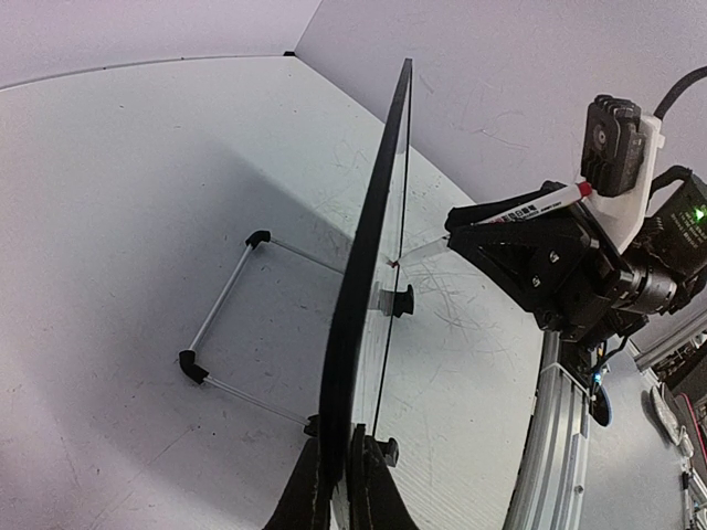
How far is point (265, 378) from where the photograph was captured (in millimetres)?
266

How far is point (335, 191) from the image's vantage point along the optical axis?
465 millimetres

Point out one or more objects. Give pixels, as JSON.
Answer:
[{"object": "thin wire stand", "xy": [221, 299]}]

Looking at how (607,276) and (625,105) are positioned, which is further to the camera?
(607,276)

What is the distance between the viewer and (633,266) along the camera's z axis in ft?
0.651

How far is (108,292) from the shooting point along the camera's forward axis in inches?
9.48

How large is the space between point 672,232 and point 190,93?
1.808ft

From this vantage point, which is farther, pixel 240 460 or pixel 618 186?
pixel 240 460

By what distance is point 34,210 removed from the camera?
24.0cm

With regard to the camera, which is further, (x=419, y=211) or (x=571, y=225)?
(x=419, y=211)

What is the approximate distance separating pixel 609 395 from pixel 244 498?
59.5 centimetres

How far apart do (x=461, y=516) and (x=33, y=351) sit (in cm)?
35.0

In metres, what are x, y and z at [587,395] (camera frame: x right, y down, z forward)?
(0.353, 0.200, 0.443)

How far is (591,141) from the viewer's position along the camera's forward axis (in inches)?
6.79

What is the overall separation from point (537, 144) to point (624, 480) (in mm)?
583

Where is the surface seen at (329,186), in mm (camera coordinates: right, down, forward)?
(-18, -91, 467)

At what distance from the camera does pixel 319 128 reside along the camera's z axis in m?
0.561

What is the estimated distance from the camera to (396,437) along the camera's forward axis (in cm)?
28.3
